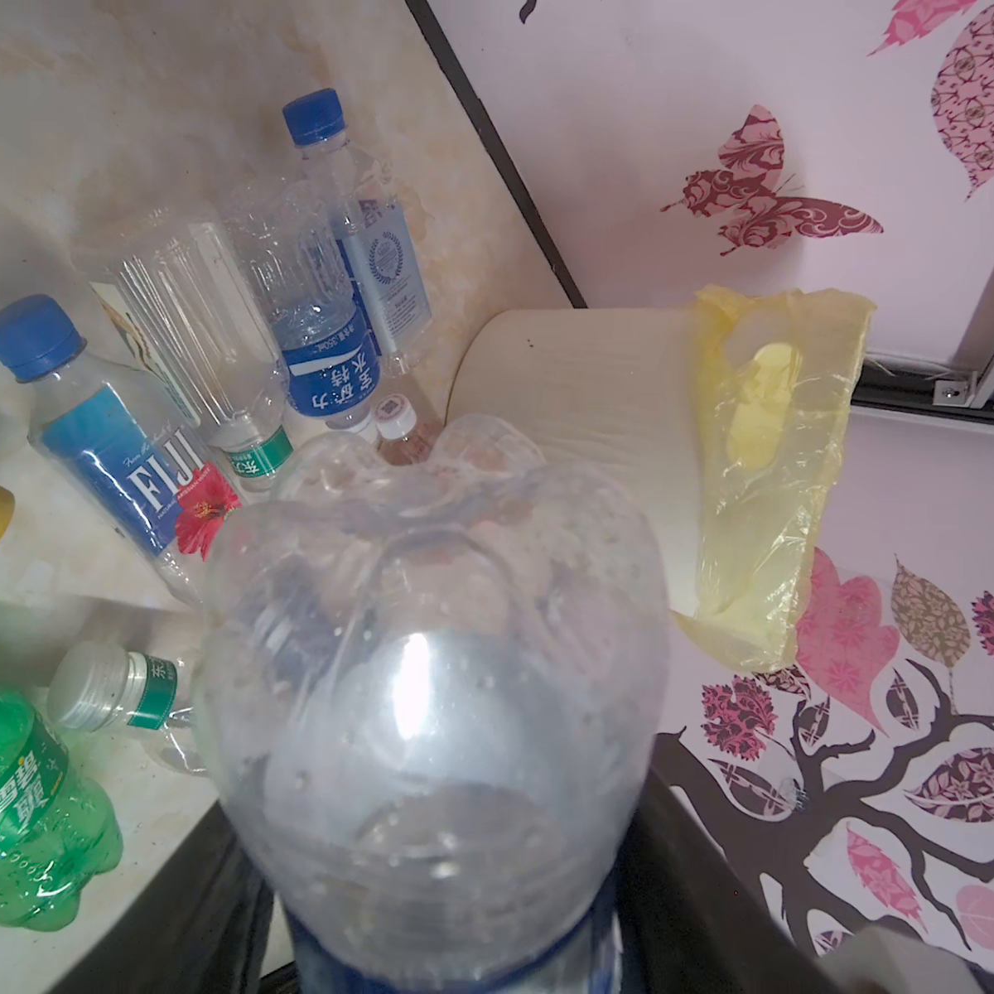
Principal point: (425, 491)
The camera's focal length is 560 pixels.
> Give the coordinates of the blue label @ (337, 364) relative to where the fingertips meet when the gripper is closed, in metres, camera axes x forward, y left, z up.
(0.234, 0.058, 0.111)
